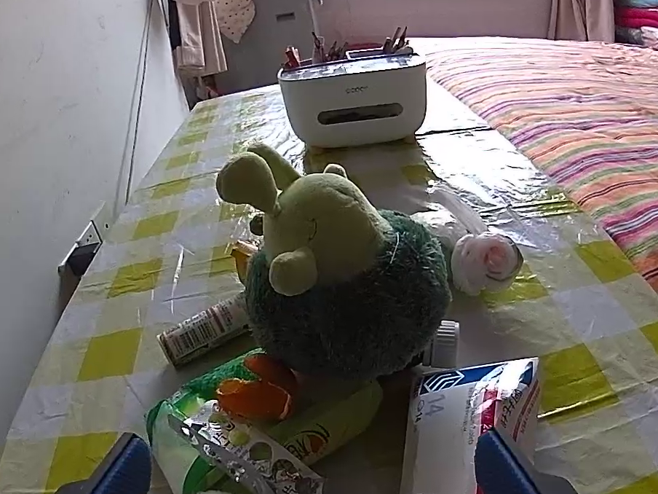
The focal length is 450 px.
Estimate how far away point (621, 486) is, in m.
0.198
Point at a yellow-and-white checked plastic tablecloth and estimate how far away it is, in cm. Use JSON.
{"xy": [590, 320], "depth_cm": 29.7}
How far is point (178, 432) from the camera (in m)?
0.228
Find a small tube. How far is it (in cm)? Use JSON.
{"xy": [204, 331], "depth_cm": 32.5}
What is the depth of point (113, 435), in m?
0.291
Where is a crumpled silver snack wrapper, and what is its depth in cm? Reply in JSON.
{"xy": [255, 465], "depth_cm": 21.3}
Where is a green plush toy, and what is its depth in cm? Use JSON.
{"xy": [343, 283], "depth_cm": 20.3}
